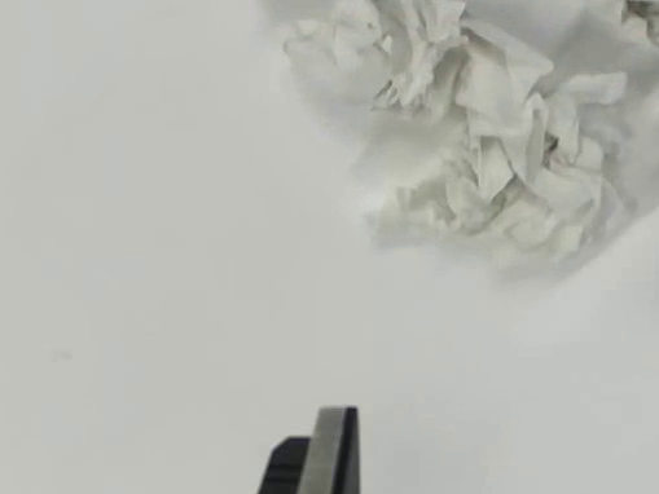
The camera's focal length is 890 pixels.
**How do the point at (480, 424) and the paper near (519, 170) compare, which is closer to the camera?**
paper near (519, 170)

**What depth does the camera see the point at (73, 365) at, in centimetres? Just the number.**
33.3

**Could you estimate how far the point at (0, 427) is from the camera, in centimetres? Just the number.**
34.9

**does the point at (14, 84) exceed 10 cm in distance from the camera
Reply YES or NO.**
YES

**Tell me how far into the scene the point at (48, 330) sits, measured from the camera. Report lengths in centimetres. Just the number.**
32.6

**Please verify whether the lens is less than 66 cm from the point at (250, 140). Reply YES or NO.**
YES

